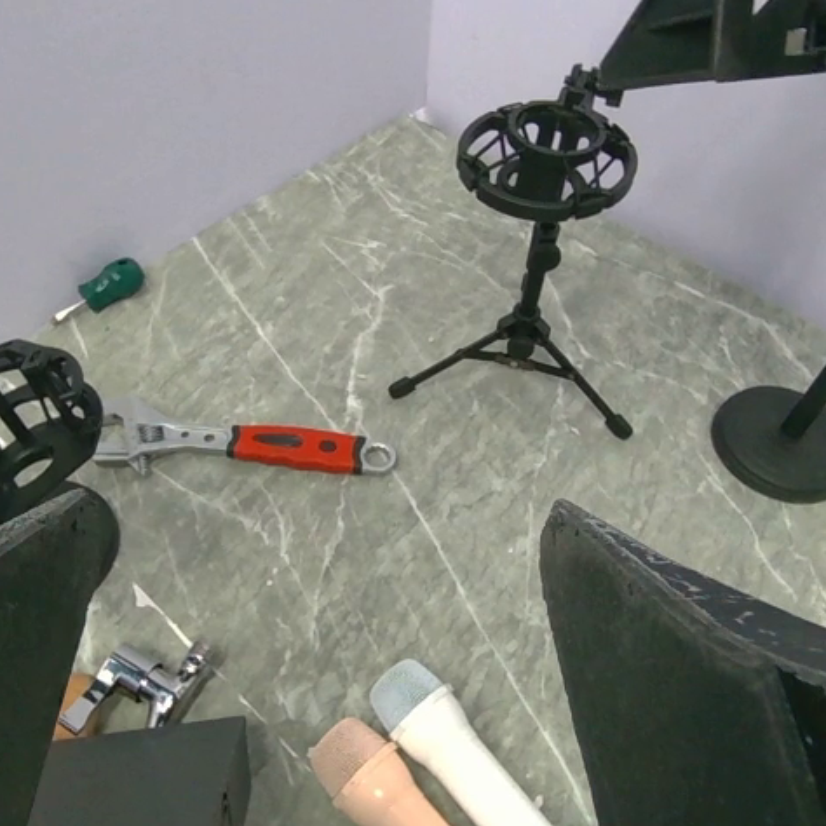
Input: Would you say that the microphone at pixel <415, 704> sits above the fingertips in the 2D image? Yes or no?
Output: no
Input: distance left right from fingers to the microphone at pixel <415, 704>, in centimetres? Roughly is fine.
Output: right: 4 centimeters
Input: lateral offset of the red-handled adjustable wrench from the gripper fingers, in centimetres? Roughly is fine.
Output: left: 3 centimeters
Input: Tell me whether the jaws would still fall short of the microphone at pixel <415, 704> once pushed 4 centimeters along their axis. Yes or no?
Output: yes
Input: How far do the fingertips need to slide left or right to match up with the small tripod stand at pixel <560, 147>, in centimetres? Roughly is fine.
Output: right: 12 centimeters
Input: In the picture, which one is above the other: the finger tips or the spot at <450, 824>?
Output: the finger tips
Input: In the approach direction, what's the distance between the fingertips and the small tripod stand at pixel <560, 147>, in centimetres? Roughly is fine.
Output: 29 centimeters
